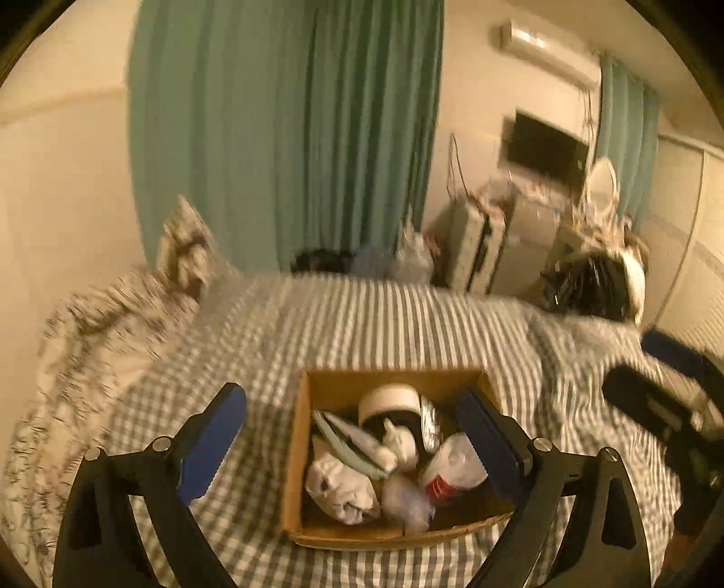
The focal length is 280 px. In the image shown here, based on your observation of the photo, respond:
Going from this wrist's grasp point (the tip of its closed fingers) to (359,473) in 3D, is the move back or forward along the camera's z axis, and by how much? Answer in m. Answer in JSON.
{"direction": "forward", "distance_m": 0.131}

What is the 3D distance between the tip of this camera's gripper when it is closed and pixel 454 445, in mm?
190

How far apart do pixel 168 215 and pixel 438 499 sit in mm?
897

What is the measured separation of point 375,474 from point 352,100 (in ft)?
7.21

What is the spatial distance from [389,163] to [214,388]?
2033 mm

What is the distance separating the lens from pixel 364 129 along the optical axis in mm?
1733

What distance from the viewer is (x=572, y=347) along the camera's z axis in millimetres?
421

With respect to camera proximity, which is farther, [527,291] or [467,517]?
[527,291]

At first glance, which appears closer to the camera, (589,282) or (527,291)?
(589,282)

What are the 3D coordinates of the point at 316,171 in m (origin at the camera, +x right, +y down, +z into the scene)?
(-0.271, -1.047, 1.919)

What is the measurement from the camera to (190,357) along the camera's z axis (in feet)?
1.22

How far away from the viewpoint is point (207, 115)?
690mm

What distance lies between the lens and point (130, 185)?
1.494 ft

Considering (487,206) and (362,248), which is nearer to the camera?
(487,206)

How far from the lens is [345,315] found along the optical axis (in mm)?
519

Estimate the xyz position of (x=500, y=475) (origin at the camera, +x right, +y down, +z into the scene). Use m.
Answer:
(0.049, 0.055, 0.070)

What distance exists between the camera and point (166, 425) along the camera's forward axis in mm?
271

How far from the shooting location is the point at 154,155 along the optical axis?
52.4 cm

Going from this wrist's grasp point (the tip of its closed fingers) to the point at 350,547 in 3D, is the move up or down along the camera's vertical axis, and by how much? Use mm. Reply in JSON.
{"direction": "down", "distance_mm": 169}

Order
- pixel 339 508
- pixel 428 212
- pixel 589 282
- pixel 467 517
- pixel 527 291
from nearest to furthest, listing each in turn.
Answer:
1. pixel 339 508
2. pixel 467 517
3. pixel 589 282
4. pixel 527 291
5. pixel 428 212

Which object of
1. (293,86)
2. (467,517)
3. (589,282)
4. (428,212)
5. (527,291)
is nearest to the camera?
(467,517)

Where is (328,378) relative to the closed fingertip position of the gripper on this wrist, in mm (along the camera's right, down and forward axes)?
(-27, 45, 185)

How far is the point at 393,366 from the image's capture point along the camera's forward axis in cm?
42.5

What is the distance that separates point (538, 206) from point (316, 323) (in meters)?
1.77

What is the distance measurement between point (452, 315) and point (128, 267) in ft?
2.44

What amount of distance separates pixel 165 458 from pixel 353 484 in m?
0.23

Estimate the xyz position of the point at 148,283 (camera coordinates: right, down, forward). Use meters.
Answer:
(-0.381, -0.049, 0.419)
